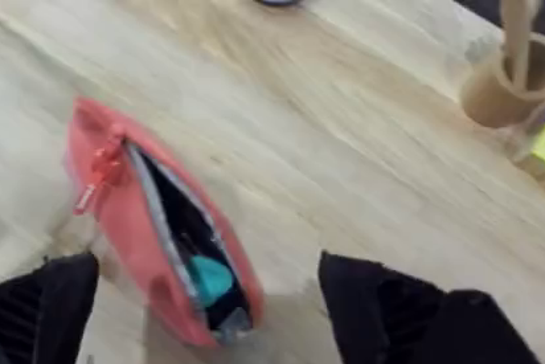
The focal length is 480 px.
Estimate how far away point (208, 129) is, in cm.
44.7
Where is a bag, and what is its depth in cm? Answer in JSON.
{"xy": [160, 238], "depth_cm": 33.8}
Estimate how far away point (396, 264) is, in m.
0.418
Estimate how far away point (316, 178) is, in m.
0.435
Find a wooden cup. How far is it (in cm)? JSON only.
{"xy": [517, 80], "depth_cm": 39.1}
